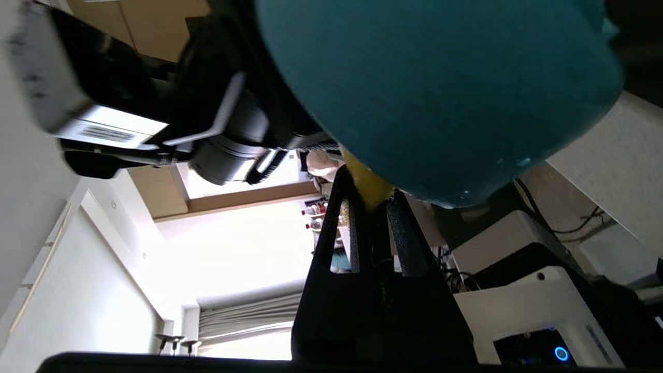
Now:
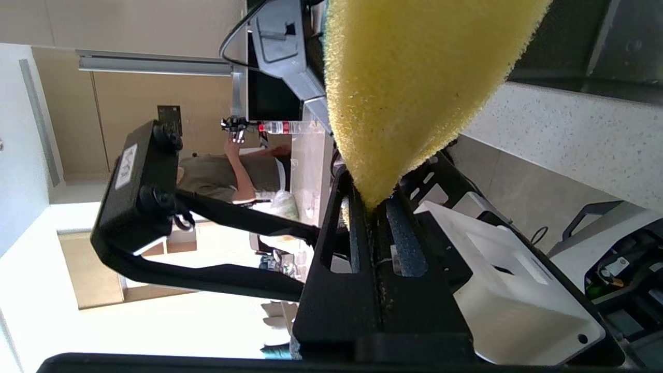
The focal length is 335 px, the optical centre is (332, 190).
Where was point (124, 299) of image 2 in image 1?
[188, 210]
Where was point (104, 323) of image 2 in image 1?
[178, 231]
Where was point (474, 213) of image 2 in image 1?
[521, 241]
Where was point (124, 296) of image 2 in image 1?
[187, 207]
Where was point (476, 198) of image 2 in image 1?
[528, 221]
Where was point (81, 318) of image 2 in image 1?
[159, 227]
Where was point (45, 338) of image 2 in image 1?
[134, 244]
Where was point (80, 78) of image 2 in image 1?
out of view
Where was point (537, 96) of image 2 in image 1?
[648, 128]
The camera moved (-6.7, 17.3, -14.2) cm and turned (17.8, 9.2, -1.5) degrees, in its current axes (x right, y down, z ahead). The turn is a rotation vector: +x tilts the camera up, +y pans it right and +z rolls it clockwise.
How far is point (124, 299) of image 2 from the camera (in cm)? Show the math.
Match in image 1: (188, 210)
Lens distortion: small
Without the rotation = (188, 210) rotated by (-17.8, -9.2, 1.5) degrees = (103, 322)
Shift in y = 322 - 299 = 23 px
Pixels from centre = 322 - 190 = 132 px
Depth = (focal length × move down - pixels from centre × move ahead) / shift = (335 × 17.3 - 132 × (-14.2)) / 23 = (5795.5 - (-1874.4)) / 23 = 7669.9 / 23 = 333.5 cm
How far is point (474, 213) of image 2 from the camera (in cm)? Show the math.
Match in image 1: (521, 241)
Lens distortion: small
Without the rotation = (521, 241) rotated by (-17.8, -9.2, 1.5) degrees = (467, 353)
Shift in y = 353 - 213 = 140 px
Pixels from centre = 353 - 190 = 163 px
Depth = (focal length × move down - pixels from centre × move ahead) / shift = (335 × 17.3 - 163 × (-14.2)) / 140 = (5795.5 - (-2314.6)) / 140 = 8110.1 / 140 = 57.9 cm
